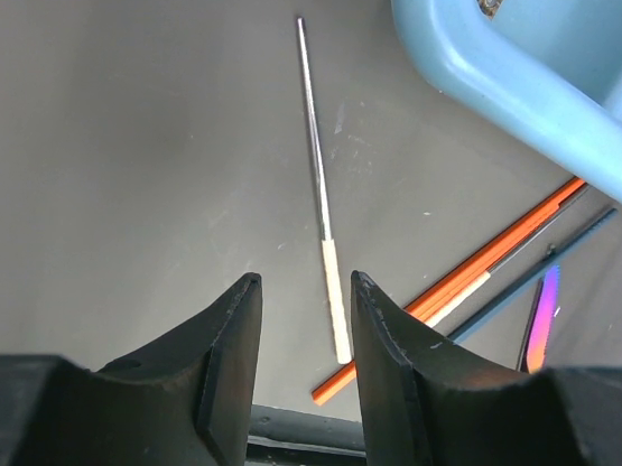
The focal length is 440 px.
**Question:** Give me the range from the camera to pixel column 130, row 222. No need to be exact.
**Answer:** 19 cm

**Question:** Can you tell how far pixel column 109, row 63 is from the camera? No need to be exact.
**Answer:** 17 cm

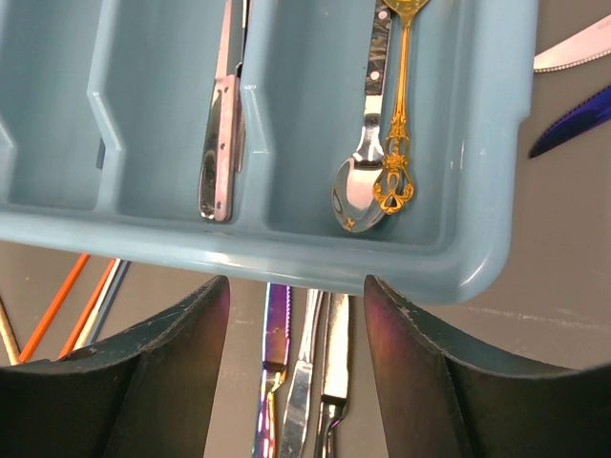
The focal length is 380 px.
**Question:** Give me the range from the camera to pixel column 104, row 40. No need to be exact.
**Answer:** 26 cm

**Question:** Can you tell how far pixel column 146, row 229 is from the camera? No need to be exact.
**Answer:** 21 cm

